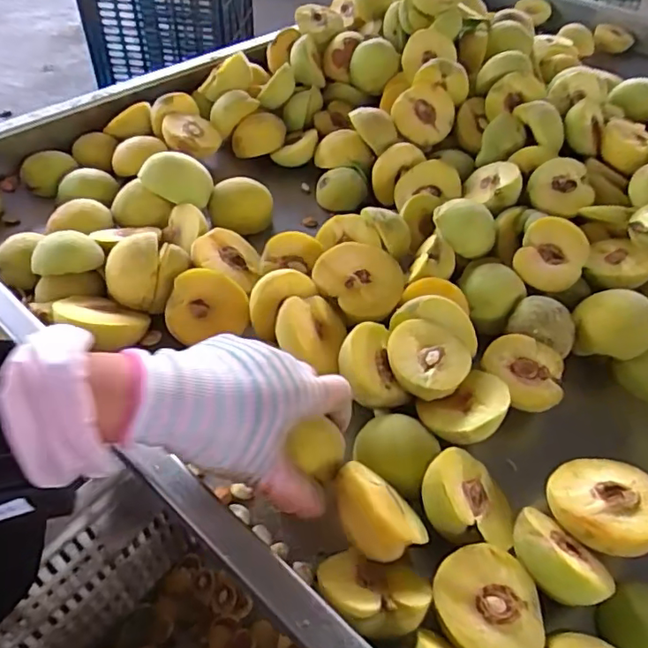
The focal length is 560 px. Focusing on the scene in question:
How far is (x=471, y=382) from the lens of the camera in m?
0.420

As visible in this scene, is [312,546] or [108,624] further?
[108,624]

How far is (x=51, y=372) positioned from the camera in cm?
26.1

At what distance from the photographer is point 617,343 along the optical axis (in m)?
0.449

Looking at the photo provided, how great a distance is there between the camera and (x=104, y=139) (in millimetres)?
643

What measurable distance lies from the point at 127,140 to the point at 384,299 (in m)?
0.361

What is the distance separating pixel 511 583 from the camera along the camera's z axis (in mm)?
317

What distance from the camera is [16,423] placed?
0.835ft

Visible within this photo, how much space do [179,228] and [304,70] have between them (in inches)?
12.33

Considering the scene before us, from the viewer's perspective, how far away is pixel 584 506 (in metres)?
0.350

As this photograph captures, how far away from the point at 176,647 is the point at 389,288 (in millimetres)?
495

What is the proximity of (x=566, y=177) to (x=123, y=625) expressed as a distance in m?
0.705

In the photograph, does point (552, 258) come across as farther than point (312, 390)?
Yes

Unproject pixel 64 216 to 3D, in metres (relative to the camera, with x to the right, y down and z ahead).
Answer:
(-0.256, -0.106, 0.551)

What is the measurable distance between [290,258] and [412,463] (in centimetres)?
21.6

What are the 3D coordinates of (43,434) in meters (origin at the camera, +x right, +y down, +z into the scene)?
(-0.130, 0.051, 0.258)

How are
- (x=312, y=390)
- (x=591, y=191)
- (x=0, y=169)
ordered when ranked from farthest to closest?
(x=0, y=169) > (x=591, y=191) > (x=312, y=390)

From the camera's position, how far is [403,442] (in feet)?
1.281

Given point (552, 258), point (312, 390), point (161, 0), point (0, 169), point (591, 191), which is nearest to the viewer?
point (312, 390)

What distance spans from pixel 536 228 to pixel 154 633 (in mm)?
621

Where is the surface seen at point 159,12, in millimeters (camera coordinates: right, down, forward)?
(-346, -654, 1172)

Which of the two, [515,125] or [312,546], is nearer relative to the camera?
[312,546]

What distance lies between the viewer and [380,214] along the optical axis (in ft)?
1.703
